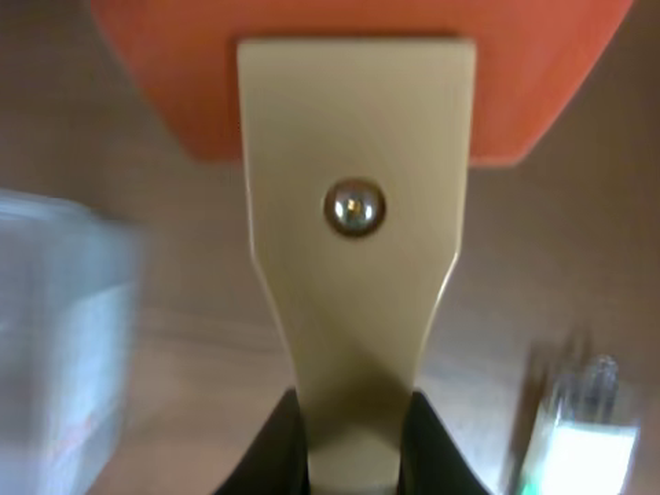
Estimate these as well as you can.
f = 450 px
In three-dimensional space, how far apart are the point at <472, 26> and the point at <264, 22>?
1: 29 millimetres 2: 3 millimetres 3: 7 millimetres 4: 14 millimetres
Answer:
1
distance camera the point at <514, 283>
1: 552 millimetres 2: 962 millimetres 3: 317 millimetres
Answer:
3
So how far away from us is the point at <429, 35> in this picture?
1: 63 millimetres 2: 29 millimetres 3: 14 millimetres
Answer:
1
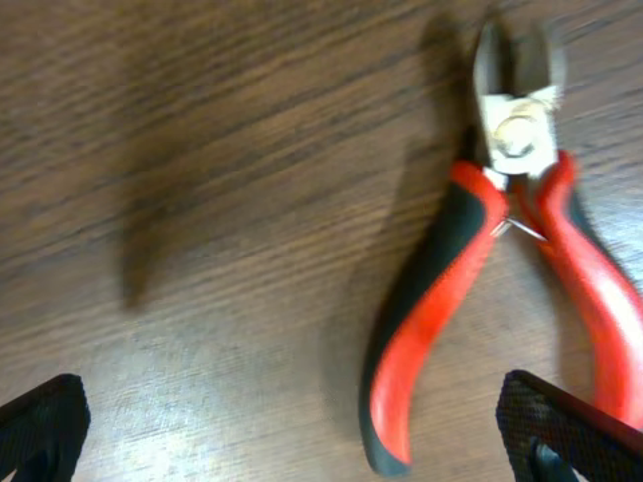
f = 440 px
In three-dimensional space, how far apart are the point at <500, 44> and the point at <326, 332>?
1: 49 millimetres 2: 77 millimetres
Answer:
2
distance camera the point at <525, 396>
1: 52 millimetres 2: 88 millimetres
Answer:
2
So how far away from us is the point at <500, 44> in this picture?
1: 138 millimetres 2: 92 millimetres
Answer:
2
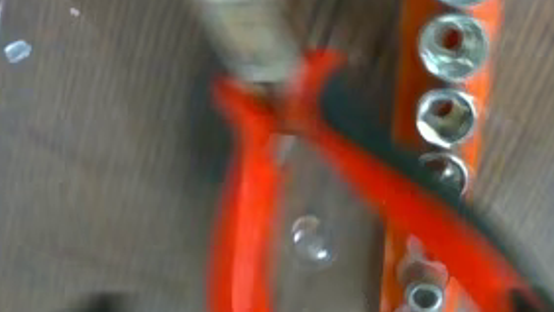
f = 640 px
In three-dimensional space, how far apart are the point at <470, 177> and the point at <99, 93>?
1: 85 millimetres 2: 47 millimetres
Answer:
1
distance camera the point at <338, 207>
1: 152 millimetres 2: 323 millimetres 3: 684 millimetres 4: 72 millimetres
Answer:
1
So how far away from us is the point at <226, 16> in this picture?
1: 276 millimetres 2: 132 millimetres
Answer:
2
